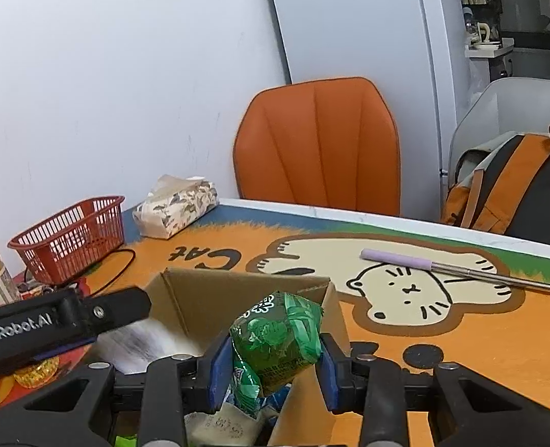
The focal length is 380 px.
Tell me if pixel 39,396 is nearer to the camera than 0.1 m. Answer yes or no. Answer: Yes
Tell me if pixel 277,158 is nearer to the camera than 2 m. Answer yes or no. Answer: Yes
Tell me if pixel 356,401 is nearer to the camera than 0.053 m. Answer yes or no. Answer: No
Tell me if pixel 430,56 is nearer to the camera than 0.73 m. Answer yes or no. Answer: No
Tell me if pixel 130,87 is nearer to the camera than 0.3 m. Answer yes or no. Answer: No
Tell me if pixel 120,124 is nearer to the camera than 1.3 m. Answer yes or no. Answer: Yes
